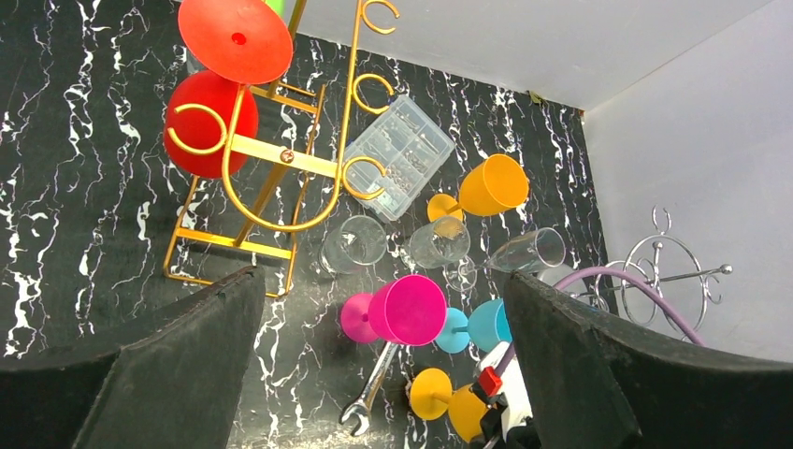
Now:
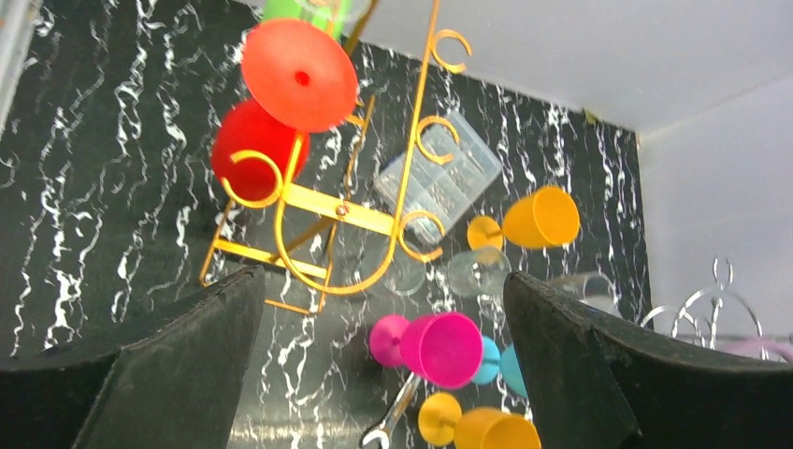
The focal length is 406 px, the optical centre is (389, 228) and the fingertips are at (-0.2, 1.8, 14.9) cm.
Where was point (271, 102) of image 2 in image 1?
[211, 58]
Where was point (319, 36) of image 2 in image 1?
[252, 2]
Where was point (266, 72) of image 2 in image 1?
[203, 33]
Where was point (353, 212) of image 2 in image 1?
[298, 159]
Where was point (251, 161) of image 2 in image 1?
[194, 113]
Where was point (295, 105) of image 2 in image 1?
[233, 61]
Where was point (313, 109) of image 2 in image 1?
[251, 65]
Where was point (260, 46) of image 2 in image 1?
[196, 9]
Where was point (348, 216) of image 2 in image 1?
[293, 163]
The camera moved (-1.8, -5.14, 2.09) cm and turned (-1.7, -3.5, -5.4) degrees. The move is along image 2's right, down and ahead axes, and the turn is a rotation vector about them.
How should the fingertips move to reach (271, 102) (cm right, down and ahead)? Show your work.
Same point in image 1: (211, 58)
Lens distortion: small
With the camera's turn undone = (211, 58) rotated by (1.7, 3.5, 5.4) degrees = (255, 33)
Parallax in y = 33 - 102 = -69 px
Pixels from centre = 33 - 228 = -195 px
Depth = (focal length · move down - pixels from centre · move ahead) / parallax = (406 · (-5.14) - (-195) · 2.09) / (-69) = (-2086.84 - (-407.55)) / (-69) = -1679.29 / (-69) = 24.3 cm
Right of the camera = (x - centre x) · depth / focal length = (271 - 389) · 24.3 / 406 = -7.1 cm
Down from the camera = (y - centre y) · depth / focal length = (102 - 228) · 24.3 / 406 = -7.5 cm
Offset = (right, down, depth) - fingertips = (-7.1, -7.5, 24.3) - (-0.2, 1.8, 14.9) = (-6.9, -9.3, 9.4) cm
Is that point where the fingertips would close? no
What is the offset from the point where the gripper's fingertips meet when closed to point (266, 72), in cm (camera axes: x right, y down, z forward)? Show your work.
Same point in image 1: (203, 33)
Lens distortion: small
With the camera's turn undone = (203, 33) rotated by (1.7, 3.5, 5.4) degrees = (249, 8)
Parallax in y = 8 - 72 = -64 px
Pixels from centre = 8 - 228 = -220 px
Depth = (focal length · move down - pixels from centre · move ahead) / parallax = (406 · (-5.14) - (-220) · 2.09) / (-64) = (-2086.84 - (-459.8)) / (-64) = -1627.04 / (-64) = 25.4 cm
Right of the camera = (x - centre x) · depth / focal length = (266 - 389) · 25.4 / 406 = -7.7 cm
Down from the camera = (y - centre y) · depth / focal length = (72 - 228) · 25.4 / 406 = -9.8 cm
Offset = (right, down, depth) - fingertips = (-7.7, -9.8, 25.4) - (-0.2, 1.8, 14.9) = (-7.5, -11.6, 10.5) cm
Is that point where the fingertips would close? no
